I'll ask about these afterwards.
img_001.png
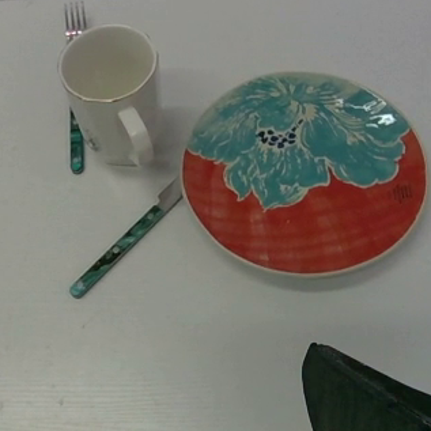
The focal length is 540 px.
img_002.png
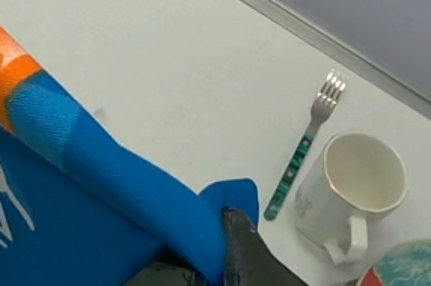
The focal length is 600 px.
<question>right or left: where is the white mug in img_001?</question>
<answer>left</answer>
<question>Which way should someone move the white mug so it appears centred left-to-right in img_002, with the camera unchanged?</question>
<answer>left</answer>
